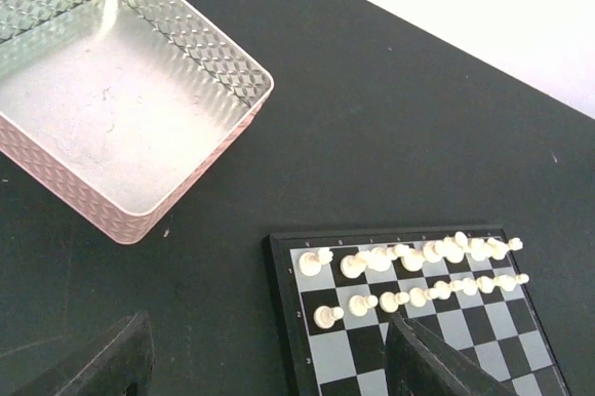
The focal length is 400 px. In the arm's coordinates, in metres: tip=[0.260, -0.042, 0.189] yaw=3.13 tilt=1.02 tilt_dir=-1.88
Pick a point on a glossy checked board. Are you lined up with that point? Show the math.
Glossy checked board: at (335, 374)
Going straight down, the gripper lands at: (143, 388)
Error right in the picture ≈ 0.126 m
Error up in the picture ≈ 0.012 m
Picture right, in the arm's axes = (cos(yaw), sin(yaw)) = (cos(3.13), sin(3.13)) = (-1.000, 0.012)
Picture up, in the arm's axes = (-sin(yaw), cos(yaw)) = (-0.012, -1.000)
Move = error right × picture right + error up × picture up = 0.126 × (-1.000, 0.012) + 0.012 × (-0.012, -1.000) = (-0.126, -0.010) m
Target = tip + move = (0.260, -0.042) + (-0.126, -0.010) = (0.134, -0.052) m
Length of the move = √((-0.126)² + (-0.010)²) = 0.126 m
Lined up (within 0.02 m)? 0.126 ≥ 0.02, so no
